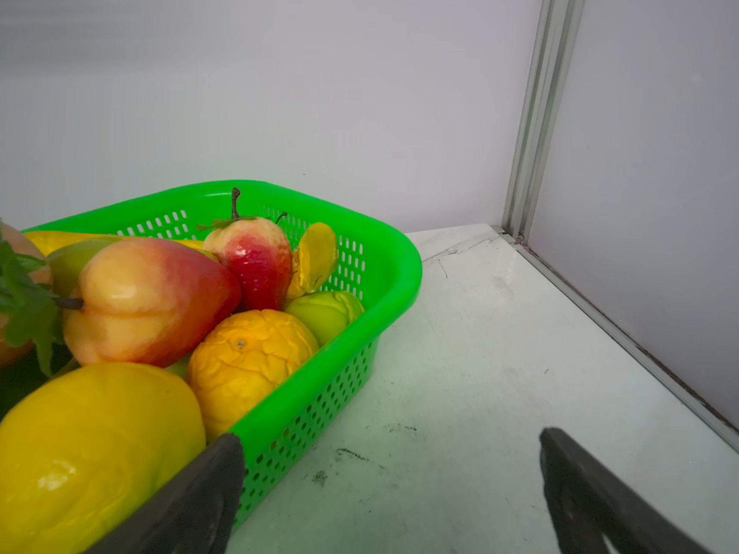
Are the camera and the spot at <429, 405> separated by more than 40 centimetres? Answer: no
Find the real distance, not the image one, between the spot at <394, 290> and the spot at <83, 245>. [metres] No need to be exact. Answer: around 0.17 metres
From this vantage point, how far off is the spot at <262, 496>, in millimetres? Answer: around 167 millimetres
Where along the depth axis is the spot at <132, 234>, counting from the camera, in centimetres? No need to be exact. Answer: around 28 centimetres
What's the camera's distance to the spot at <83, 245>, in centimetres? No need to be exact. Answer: around 18 centimetres
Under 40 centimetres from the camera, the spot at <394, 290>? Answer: yes
